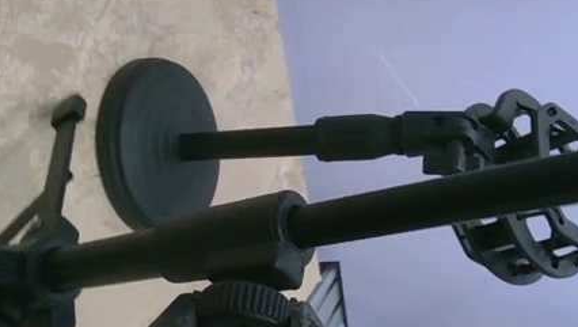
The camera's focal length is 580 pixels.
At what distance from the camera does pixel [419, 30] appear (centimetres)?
Approximately 54.0 cm.
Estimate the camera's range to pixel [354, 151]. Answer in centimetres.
Approximately 30.8 cm.
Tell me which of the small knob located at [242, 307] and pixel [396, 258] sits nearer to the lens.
The small knob located at [242, 307].
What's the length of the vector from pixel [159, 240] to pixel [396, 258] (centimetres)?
Approximately 50.2 cm.
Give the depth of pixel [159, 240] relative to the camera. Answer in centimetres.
Approximately 14.8 cm.
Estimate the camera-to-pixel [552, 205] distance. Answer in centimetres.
Approximately 11.5 cm.
